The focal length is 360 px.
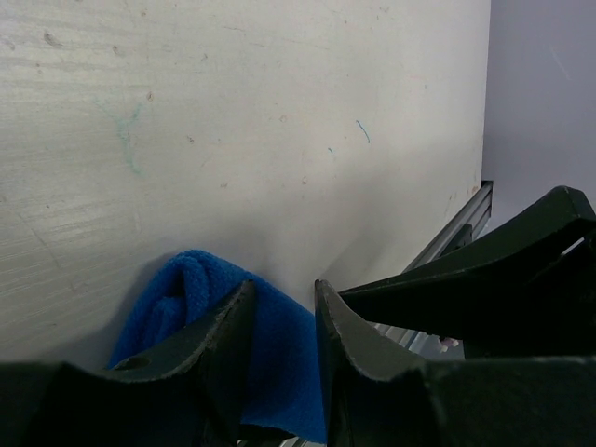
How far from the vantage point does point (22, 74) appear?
0.091m

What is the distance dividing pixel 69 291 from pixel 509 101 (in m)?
0.694

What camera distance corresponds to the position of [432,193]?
1.286 ft

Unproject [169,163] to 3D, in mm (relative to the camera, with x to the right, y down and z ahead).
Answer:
(-48, -22, 128)

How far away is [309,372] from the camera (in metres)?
0.156

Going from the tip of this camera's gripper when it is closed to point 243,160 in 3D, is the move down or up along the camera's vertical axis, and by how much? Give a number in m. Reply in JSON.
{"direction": "up", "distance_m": 0.053}

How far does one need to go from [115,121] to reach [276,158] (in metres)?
0.078

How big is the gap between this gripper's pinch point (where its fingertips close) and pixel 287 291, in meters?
0.047

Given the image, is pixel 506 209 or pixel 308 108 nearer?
pixel 308 108

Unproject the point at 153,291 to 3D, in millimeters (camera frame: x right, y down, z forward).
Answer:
(-50, 22, 121)

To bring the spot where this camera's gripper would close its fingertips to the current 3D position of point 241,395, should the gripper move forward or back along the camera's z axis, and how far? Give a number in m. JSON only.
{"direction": "back", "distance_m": 0.036}

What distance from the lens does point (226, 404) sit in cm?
9.0

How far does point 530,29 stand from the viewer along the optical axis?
56.2 centimetres

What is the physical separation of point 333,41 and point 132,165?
143mm

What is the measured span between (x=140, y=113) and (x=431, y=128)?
313mm

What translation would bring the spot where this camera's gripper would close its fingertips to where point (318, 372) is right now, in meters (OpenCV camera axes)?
(0.014, 0.040, 0.011)

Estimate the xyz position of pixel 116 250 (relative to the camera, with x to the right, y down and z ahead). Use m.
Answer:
(-0.060, 0.008, 0.116)

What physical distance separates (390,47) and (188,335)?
256mm

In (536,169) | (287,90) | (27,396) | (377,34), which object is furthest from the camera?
(536,169)

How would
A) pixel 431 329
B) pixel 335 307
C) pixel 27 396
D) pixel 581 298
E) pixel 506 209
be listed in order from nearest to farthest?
pixel 27 396 < pixel 335 307 < pixel 581 298 < pixel 431 329 < pixel 506 209

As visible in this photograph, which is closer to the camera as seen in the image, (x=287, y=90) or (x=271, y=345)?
(x=271, y=345)

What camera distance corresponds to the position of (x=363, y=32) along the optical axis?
23.2 cm

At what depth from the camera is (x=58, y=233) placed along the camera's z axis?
10.2 cm

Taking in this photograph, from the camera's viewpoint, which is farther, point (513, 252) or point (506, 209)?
point (506, 209)

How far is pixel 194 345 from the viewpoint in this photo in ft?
0.272

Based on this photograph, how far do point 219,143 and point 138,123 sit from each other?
0.114ft

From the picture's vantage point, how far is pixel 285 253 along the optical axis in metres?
0.190
